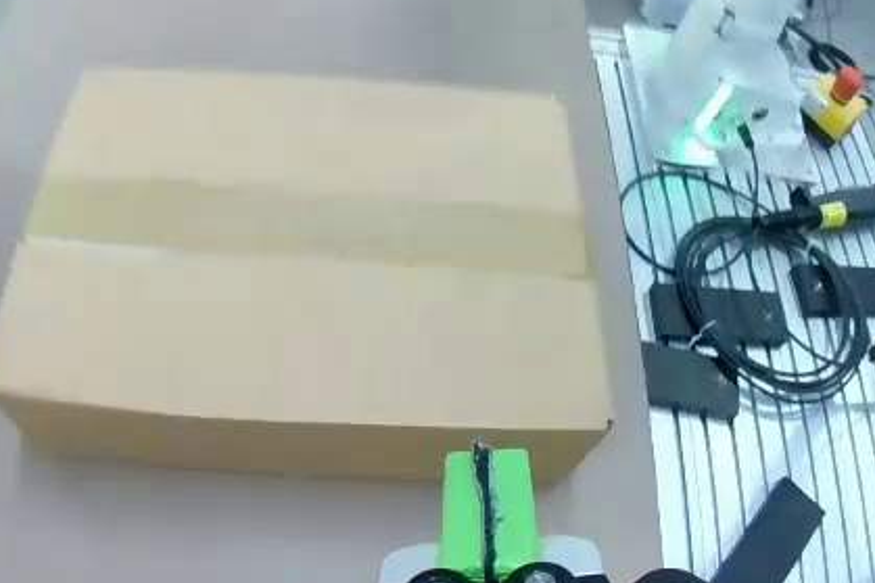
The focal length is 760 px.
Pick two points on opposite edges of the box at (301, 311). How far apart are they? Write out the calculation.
Real size ≈ 26.5 cm
Opposite edges: (292, 473), (315, 77)
Size in pixels = sqrt((315 - 292)^2 + (473 - 77)^2) = 397 px
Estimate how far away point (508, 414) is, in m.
0.401
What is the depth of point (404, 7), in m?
0.717
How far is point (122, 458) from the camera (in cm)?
44.8
